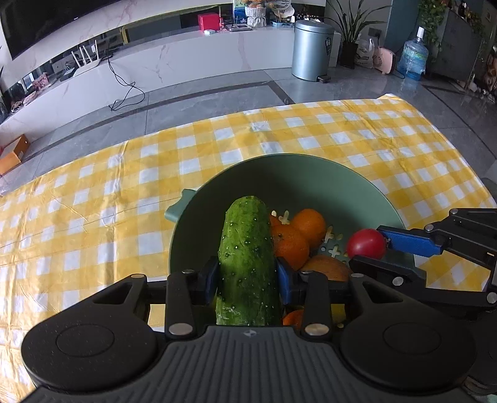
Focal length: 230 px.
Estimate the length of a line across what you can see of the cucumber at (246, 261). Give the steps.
Real size ≈ 3.2 cm
Endpoints: (219, 261), (274, 261)
Apparent size = 274 - 219 = 55 px
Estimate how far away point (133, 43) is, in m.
1.13
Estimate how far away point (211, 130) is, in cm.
36.6
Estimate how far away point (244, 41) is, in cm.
119.3
